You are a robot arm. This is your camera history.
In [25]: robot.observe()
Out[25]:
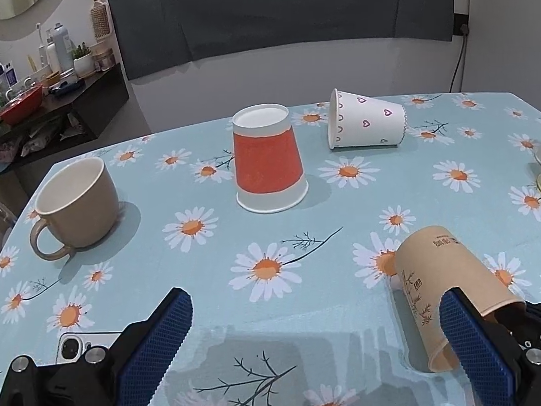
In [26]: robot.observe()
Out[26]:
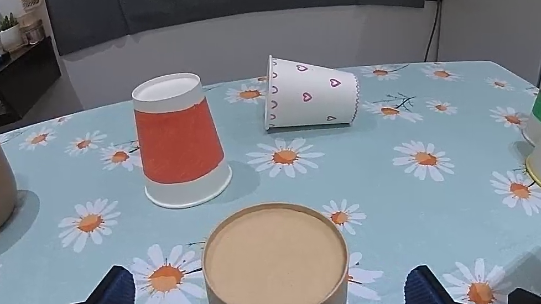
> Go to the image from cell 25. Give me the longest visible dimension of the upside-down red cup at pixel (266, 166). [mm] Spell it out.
One hundred eight millimetres.
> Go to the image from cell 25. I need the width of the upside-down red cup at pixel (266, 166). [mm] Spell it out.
Sixty-five millimetres.
